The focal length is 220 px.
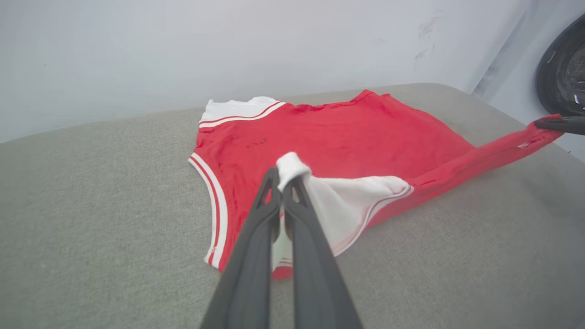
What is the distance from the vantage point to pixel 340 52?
2.155 feet

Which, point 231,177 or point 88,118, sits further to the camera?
point 88,118

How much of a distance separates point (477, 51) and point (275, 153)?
106.8cm

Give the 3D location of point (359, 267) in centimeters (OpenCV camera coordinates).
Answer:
(6.6, 11.0, 22.1)

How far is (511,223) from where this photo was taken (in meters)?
0.28

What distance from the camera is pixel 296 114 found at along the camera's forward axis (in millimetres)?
411

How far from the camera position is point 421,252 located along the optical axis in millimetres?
241

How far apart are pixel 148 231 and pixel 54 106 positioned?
1.650ft

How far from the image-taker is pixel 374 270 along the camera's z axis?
221 millimetres

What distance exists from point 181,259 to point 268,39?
1.726ft

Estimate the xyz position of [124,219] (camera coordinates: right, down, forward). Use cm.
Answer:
(-17.7, 6.6, 23.1)

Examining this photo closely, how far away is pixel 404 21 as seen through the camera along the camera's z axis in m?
0.67

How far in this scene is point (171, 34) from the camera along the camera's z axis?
474 mm

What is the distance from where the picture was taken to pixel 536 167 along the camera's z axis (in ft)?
1.23

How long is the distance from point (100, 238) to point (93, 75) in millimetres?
438

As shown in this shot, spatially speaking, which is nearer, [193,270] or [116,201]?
[193,270]

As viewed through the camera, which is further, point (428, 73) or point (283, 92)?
point (428, 73)

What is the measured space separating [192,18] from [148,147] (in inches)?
12.65

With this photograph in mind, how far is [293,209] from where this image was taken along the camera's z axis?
7.8 cm

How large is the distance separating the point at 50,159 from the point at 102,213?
0.512ft

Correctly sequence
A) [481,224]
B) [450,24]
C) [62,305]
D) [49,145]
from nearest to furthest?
1. [62,305]
2. [481,224]
3. [49,145]
4. [450,24]

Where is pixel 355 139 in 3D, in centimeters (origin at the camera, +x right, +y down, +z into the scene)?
(10.3, -2.9, 36.6)

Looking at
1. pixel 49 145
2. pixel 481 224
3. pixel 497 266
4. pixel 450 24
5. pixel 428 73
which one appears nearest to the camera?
pixel 497 266
